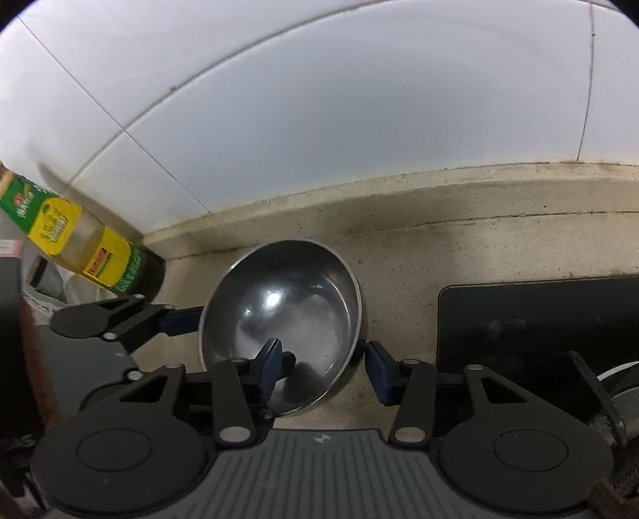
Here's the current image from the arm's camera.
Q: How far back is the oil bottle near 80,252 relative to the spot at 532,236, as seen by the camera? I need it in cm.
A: 5.4 cm
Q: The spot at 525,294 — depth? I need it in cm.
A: 16.6 cm
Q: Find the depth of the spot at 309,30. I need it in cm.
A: 11.7 cm
